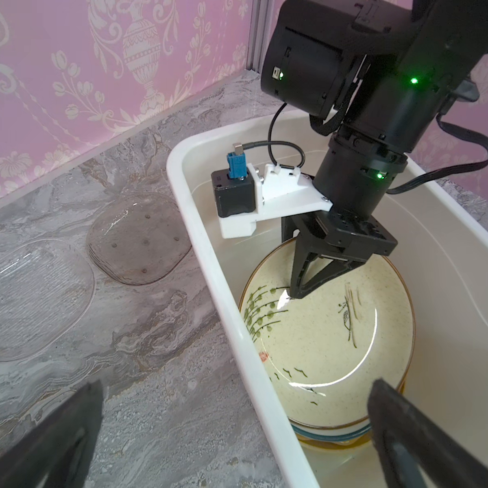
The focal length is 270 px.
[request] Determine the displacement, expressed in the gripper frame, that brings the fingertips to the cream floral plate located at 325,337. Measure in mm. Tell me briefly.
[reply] Shift 93mm right, 124mm down and 147mm forward.
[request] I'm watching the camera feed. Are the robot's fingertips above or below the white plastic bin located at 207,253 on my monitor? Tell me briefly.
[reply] The robot's fingertips appear below the white plastic bin located at 207,253 in the picture.
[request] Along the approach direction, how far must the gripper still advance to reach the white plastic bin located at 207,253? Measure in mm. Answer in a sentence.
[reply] In the gripper's forward direction, the gap from the tips to the white plastic bin located at 207,253 measures 114mm.
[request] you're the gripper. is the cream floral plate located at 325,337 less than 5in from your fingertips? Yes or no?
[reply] No
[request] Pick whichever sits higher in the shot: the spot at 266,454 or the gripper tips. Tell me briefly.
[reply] The gripper tips are higher in the shot.
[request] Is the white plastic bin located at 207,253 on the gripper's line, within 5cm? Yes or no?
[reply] Yes
